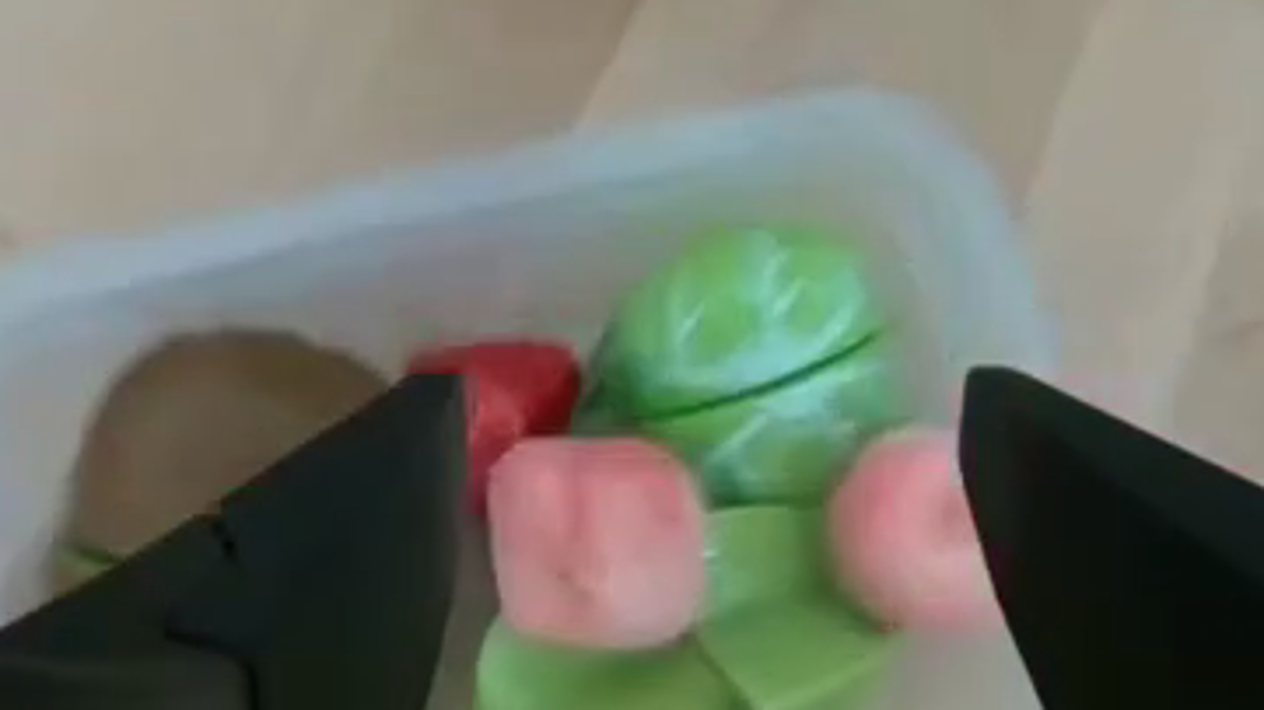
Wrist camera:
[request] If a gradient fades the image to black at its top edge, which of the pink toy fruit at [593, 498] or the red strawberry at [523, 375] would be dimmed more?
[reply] the red strawberry
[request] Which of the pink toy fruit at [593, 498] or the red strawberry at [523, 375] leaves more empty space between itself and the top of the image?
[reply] the pink toy fruit
